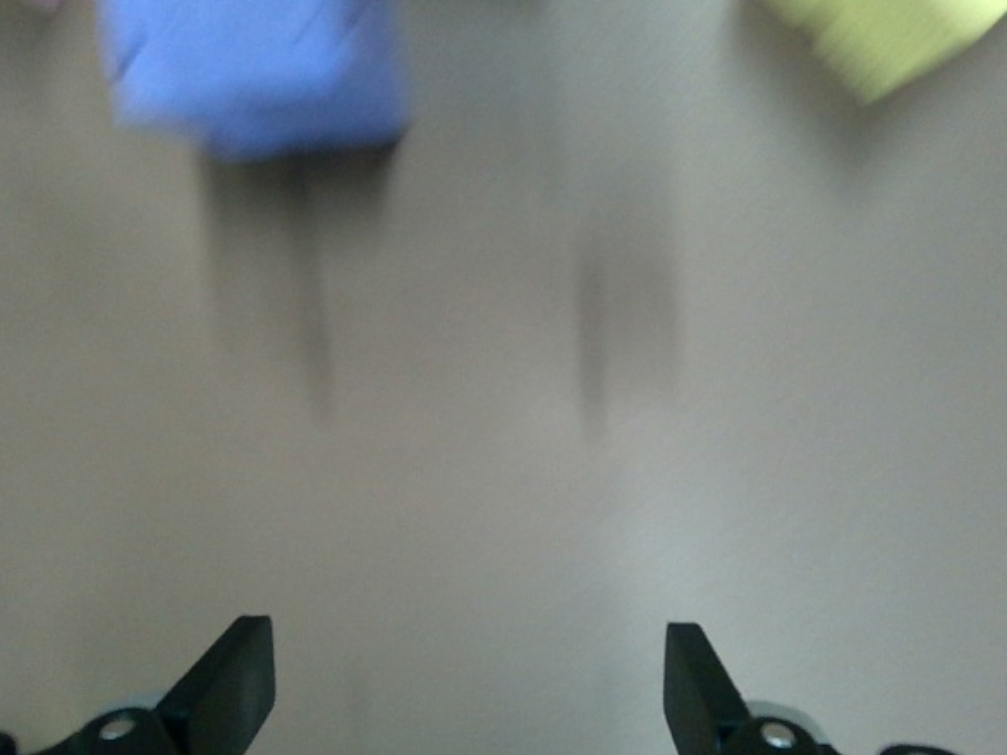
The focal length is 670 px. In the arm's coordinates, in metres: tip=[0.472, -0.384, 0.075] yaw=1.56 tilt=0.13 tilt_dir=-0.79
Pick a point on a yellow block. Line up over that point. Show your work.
Yellow block: pixel (878, 35)
Spot straight below the gripper: (505, 532)
Error right in the image ≈ 0.109 m
Error up in the image ≈ 0.156 m
Image right, in the arm's axes = (cos(yaw), sin(yaw)) = (cos(1.56), sin(1.56)) = (0.011, 1.000)
Image up, in the arm's axes = (-sin(yaw), cos(yaw)) = (-1.000, 0.011)
Move = error right × image right + error up × image up = 0.109 × (0.011, 1.000) + 0.156 × (-1.000, 0.011) = (-0.155, 0.111) m
Goal = tip + move = (0.472, -0.384) + (-0.155, 0.111) = (0.317, -0.273) m
Length of the move = √((-0.155)² + 0.111²) = 0.191 m
Lined up before the move (within 0.02 m)? 0.191 ≥ 0.02, so no
